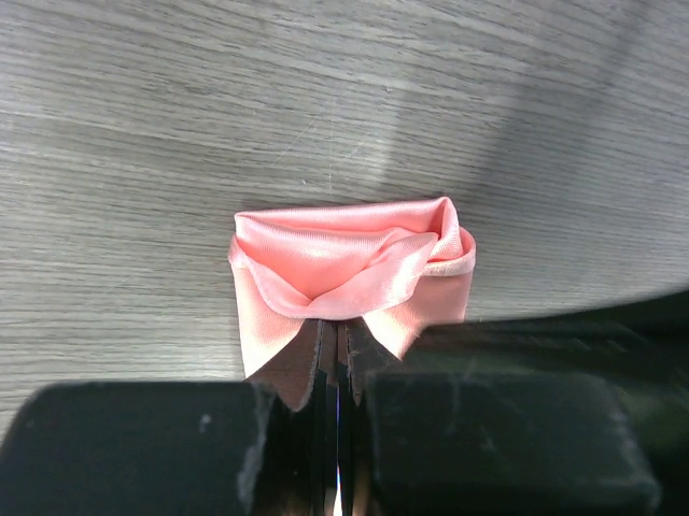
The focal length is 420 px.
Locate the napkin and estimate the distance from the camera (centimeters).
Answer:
[355,258], 14.5 centimeters

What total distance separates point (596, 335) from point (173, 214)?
0.126 metres

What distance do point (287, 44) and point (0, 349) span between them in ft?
0.425

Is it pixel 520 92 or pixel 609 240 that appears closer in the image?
pixel 520 92

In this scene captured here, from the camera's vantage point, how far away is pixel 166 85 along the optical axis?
0.111m

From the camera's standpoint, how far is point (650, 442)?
0.099 meters

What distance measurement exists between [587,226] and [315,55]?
136 millimetres

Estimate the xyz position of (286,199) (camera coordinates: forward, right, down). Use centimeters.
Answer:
(13.6, -1.9, -2.0)

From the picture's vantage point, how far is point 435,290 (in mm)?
164

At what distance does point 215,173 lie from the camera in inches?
4.95

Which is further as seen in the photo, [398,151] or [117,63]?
[398,151]

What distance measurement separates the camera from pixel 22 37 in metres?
0.098

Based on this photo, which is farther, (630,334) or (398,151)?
(398,151)

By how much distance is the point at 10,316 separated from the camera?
0.421ft

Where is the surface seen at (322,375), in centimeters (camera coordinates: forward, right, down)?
(8.4, -0.5, 2.3)

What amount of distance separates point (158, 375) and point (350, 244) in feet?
0.282

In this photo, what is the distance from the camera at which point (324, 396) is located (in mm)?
75

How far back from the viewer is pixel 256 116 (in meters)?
0.121
